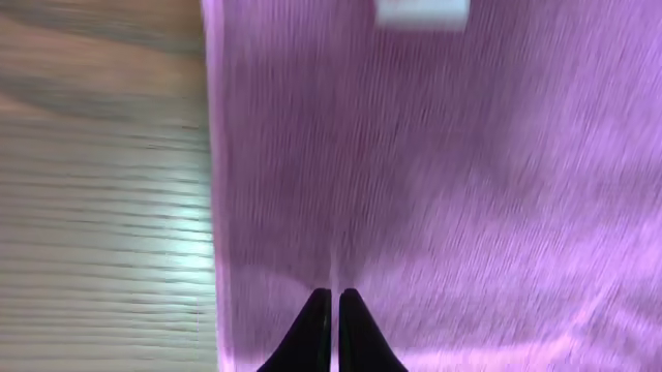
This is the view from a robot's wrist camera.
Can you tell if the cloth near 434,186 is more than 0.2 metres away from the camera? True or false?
false

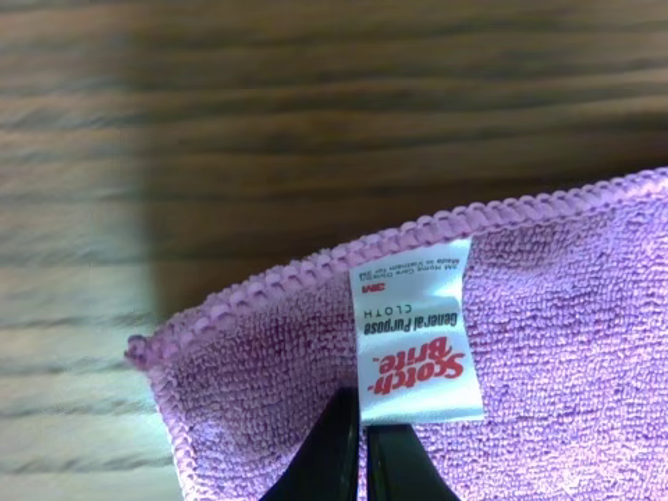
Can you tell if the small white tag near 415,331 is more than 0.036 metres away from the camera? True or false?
true

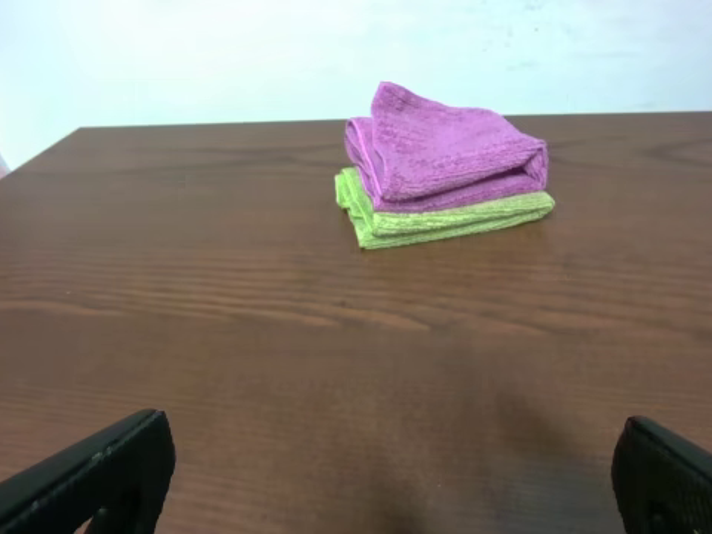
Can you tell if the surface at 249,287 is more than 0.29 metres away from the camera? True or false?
true

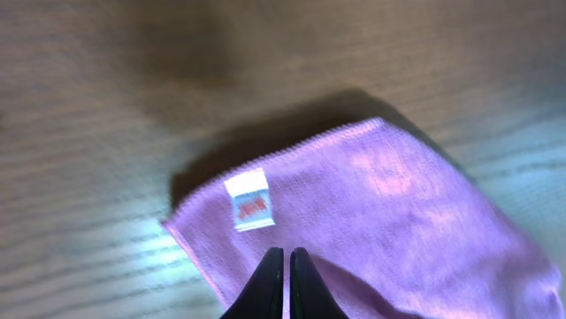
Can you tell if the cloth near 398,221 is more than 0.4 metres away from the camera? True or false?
false

